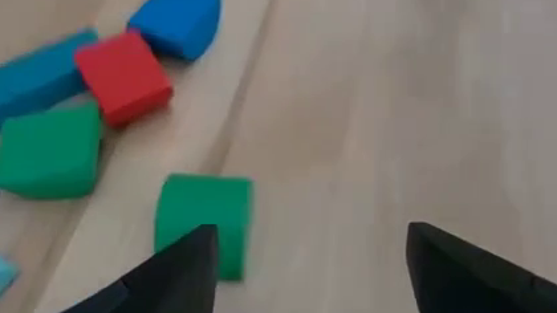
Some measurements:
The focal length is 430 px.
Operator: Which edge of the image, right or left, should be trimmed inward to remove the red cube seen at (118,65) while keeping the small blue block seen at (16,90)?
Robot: Right
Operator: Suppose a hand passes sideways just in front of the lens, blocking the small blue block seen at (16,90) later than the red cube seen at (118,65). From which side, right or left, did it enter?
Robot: Right
